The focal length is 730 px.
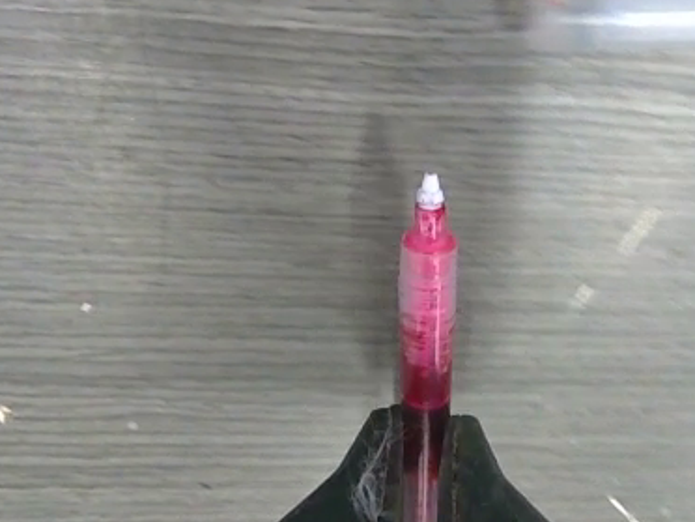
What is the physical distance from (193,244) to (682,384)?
10.9cm

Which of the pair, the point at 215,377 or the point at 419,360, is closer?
the point at 419,360

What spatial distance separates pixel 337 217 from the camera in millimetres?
137

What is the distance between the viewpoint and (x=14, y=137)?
0.130 m

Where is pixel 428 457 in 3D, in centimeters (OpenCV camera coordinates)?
(1.4, 3.5, 12.6)

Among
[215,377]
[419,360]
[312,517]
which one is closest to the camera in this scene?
[312,517]

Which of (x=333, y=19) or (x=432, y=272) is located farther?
(x=333, y=19)

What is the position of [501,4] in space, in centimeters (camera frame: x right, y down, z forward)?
(2.5, -4.1, 11.9)

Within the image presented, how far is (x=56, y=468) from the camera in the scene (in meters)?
0.166

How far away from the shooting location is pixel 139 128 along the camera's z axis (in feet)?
0.425

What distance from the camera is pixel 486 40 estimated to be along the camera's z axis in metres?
0.122

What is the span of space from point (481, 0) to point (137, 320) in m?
0.087

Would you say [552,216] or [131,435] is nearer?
[552,216]

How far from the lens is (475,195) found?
0.135 meters

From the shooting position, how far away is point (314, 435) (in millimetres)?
162

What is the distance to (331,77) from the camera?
125 millimetres

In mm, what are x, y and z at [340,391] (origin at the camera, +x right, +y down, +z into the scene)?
(-1, 28, 156)

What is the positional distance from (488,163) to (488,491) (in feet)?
0.199

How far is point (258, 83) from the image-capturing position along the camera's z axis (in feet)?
0.412

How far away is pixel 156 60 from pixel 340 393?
7.4cm

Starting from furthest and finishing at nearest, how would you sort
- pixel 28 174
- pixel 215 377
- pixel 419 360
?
pixel 215 377
pixel 28 174
pixel 419 360

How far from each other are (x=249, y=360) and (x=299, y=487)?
38 mm

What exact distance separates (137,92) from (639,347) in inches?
4.31
